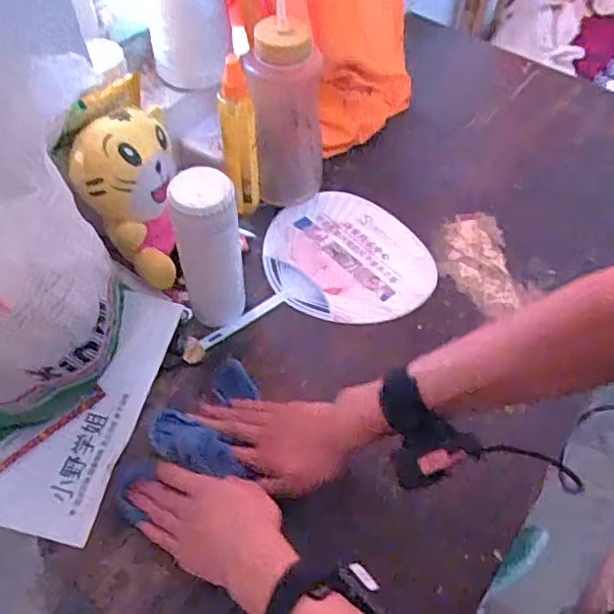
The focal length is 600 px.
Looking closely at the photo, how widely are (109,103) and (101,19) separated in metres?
0.16

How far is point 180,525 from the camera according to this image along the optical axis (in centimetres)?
52.2

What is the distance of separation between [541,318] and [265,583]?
0.881 feet

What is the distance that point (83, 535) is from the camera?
55.3 centimetres

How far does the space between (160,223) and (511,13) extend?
4.230 feet

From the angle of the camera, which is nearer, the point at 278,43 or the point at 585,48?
the point at 278,43

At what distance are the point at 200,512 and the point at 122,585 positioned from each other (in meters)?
0.10

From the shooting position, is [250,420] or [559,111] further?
[559,111]

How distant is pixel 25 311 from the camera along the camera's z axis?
0.46 m

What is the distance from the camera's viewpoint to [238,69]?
65.3 cm

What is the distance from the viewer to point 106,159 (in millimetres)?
617

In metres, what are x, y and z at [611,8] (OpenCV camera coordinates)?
(0.826, -0.810, 1.625)

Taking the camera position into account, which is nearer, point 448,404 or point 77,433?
point 448,404

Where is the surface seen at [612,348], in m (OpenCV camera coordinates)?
(0.209, 0.028, 0.409)

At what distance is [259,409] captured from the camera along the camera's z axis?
0.60 meters

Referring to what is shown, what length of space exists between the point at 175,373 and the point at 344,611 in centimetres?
34.8

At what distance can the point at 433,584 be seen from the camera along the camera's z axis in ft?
1.98

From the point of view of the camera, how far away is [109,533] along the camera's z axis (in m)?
0.56

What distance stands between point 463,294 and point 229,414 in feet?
1.04

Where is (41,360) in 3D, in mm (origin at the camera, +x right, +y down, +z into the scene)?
(-227, 45, 512)

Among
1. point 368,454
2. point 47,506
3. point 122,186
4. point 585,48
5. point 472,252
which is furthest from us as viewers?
point 585,48

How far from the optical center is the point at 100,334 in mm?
532

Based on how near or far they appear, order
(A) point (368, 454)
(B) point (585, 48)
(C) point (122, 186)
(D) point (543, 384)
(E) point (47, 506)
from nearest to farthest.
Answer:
(D) point (543, 384) → (A) point (368, 454) → (E) point (47, 506) → (C) point (122, 186) → (B) point (585, 48)
